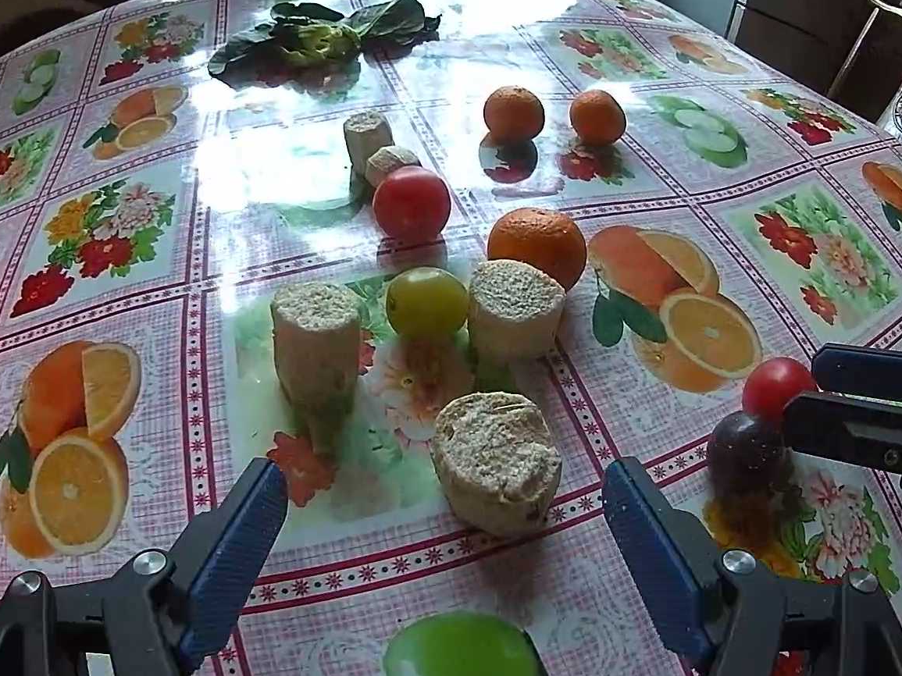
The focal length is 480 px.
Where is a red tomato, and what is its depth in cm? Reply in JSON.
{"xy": [412, 201], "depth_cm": 18.2}
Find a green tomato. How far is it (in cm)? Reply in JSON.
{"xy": [426, 299], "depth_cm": 15.4}
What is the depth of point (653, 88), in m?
0.309
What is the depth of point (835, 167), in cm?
23.8
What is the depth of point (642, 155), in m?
0.256
